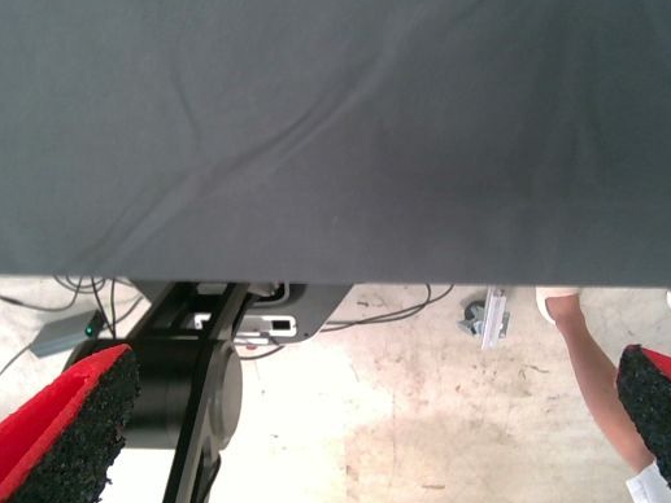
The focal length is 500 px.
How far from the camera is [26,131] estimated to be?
211 mm

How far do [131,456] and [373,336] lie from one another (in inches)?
46.95

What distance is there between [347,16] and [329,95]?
0.100ft

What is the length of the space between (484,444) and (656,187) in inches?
77.50

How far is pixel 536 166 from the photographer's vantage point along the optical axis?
217 mm

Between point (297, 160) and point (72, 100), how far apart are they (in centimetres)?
9.6

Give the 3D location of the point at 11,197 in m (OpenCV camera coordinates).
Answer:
(-0.151, -0.025, 0.231)

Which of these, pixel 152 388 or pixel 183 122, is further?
pixel 152 388

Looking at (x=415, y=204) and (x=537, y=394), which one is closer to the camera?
(x=415, y=204)

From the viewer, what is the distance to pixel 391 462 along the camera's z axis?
206.4 centimetres

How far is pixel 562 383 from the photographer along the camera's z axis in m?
1.73

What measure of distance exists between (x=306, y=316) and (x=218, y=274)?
823mm

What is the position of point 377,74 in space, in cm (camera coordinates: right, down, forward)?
(1.6, -6.9, 19.5)

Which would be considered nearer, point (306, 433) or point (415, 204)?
point (415, 204)

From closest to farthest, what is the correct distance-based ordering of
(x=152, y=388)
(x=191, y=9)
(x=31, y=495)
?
1. (x=31, y=495)
2. (x=191, y=9)
3. (x=152, y=388)

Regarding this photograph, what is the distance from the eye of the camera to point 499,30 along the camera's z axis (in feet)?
0.60

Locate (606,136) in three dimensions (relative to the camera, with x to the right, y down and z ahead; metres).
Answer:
(0.114, -0.048, 0.208)

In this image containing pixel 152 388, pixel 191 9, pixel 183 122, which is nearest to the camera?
pixel 191 9

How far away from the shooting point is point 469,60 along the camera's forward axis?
191 mm

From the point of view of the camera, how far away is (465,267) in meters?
0.25

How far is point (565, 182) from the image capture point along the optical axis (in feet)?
0.73

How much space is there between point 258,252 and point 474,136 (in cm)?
11.4

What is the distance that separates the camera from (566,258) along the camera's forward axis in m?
0.25
